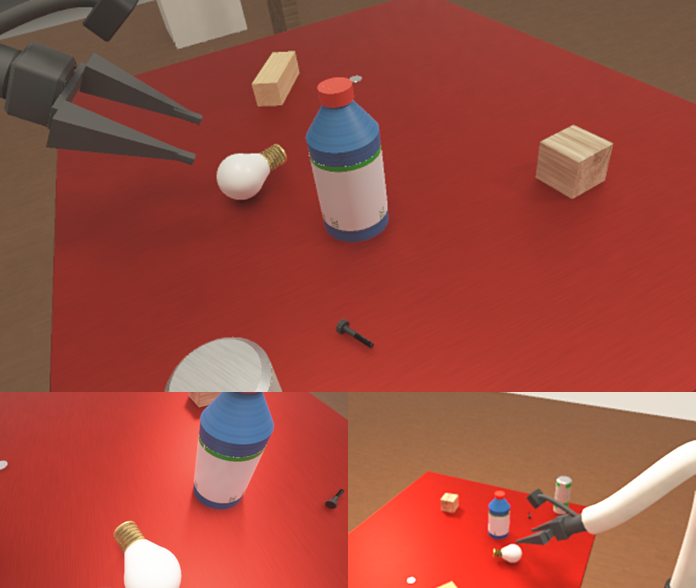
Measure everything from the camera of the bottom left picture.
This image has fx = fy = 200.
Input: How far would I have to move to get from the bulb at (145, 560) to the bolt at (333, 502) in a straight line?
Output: 23.5 centimetres
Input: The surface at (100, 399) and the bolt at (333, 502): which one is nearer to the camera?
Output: The bolt at (333, 502)
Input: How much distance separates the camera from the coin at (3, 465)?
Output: 30.3 centimetres
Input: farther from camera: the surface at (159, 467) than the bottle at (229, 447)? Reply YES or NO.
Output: YES
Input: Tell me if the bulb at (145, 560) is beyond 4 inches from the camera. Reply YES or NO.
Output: YES
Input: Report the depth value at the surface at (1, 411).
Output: 39.4 centimetres
